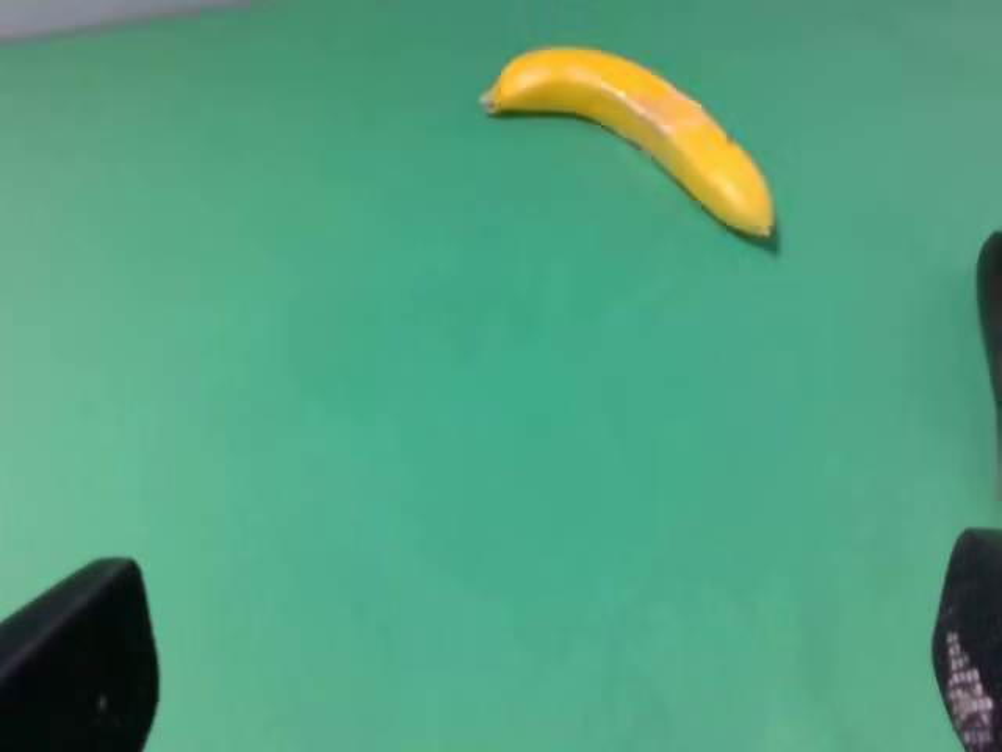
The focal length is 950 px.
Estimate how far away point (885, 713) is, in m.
0.37
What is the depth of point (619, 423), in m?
0.44
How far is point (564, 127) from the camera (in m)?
0.56
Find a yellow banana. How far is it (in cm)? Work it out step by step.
Position in the image: (641, 127)
Edge pixels: (510, 63), (770, 187)
Size in pixels = sqrt((770 - 510)^2 + (187 - 63)^2) = 288 px
Actual size ≈ 16.8 cm
Depth = focal length * actual size / size in pixels = 950 * 16.8 / 288 = 55.4 cm
